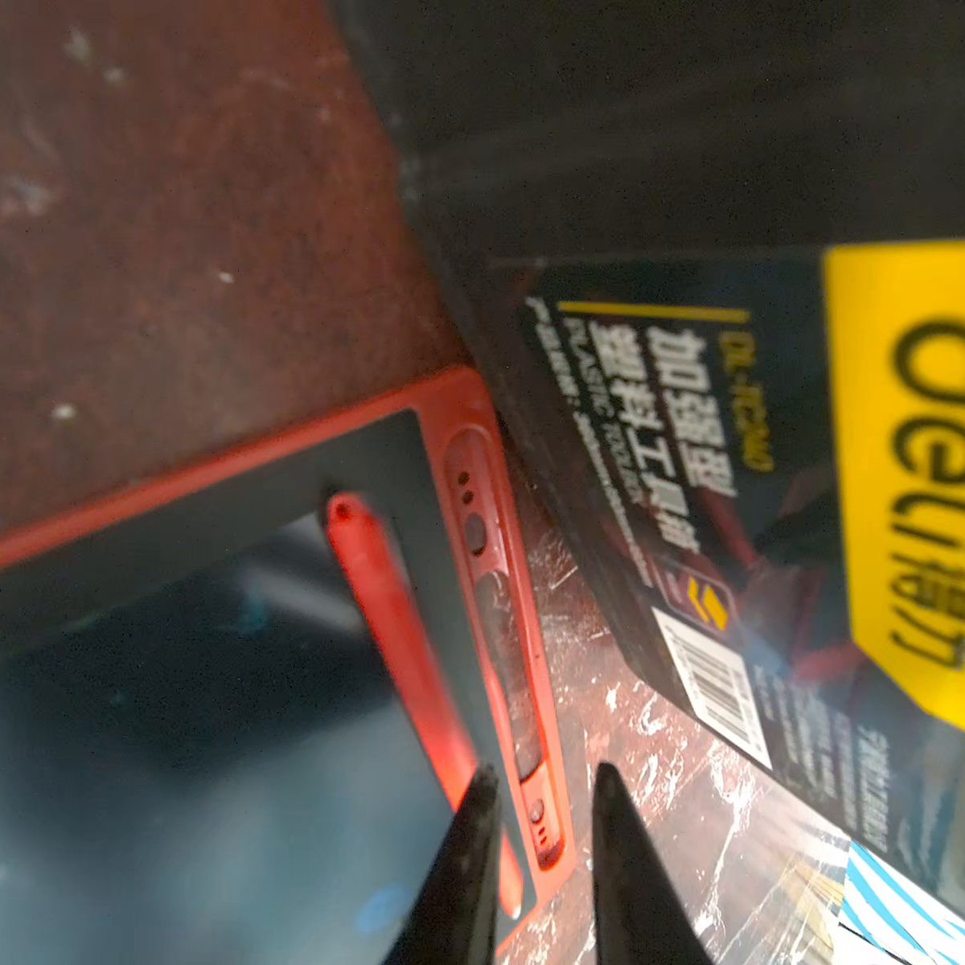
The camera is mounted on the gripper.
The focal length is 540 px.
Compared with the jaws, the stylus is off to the left.
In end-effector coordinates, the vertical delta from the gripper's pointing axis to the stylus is 41 mm up.
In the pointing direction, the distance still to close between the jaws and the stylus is 12 mm.
